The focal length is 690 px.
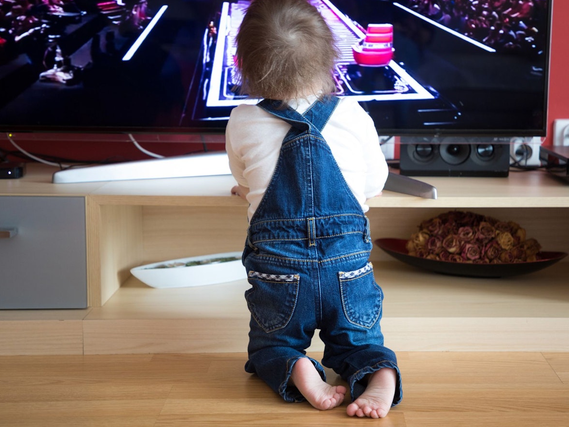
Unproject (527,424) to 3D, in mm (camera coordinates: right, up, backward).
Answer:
(441, -384, -1251)

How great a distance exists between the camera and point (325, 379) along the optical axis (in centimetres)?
142

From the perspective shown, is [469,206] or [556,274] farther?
[556,274]

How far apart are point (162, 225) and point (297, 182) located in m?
0.86

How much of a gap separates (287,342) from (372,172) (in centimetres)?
38

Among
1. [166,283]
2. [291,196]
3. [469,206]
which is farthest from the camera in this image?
[166,283]

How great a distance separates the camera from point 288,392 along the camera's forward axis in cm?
135

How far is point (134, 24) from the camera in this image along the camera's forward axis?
175 centimetres

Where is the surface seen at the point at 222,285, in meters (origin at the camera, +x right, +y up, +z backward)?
(-0.17, -0.19, -1.87)

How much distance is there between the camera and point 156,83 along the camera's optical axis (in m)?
1.78

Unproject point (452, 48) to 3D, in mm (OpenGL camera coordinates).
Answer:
(421, 413, -1734)

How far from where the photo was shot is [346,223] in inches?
52.6

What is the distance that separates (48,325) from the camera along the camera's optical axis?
1621mm

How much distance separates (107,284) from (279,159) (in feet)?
2.21

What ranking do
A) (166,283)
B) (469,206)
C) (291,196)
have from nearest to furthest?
1. (291,196)
2. (469,206)
3. (166,283)

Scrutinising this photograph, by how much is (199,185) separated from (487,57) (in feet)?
2.59

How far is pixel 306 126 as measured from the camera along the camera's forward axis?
1.29 m

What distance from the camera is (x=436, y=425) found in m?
1.25

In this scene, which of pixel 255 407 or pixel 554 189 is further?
pixel 554 189

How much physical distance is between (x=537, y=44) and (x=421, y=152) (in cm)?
39

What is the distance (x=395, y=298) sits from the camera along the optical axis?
1.72m

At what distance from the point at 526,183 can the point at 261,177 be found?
2.58ft

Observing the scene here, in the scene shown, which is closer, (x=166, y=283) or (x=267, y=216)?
(x=267, y=216)
